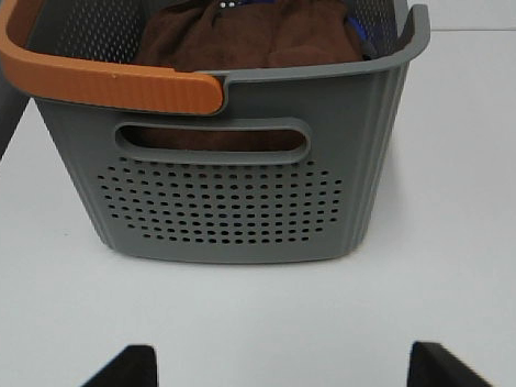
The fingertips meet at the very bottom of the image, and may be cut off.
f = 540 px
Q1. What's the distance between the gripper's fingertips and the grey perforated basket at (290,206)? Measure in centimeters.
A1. I'd put it at 27.0 centimeters.

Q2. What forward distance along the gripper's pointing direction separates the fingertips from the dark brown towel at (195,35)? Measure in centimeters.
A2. 41.3 centimeters or so.

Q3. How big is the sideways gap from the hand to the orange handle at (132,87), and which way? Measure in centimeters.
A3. For the orange handle at (132,87): 7.8 centimeters left.

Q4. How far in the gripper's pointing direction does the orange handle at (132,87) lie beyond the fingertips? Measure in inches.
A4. 8.2 inches more.

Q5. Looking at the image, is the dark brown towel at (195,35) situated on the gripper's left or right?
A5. I'd say left.

